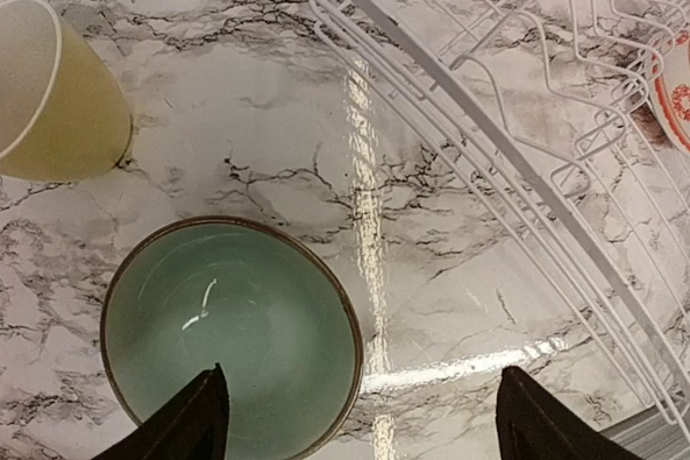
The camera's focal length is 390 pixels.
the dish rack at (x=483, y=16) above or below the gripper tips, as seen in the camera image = above
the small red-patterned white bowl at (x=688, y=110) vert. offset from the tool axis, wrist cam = up by 5.1 centimeters
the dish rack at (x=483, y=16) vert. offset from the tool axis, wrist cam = up by 9.3 centimeters
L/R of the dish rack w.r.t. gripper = right
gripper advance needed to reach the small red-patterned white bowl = 15.2 centimeters
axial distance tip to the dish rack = 22.1 centimeters
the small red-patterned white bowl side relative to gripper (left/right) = right
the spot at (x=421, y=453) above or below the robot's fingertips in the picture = below
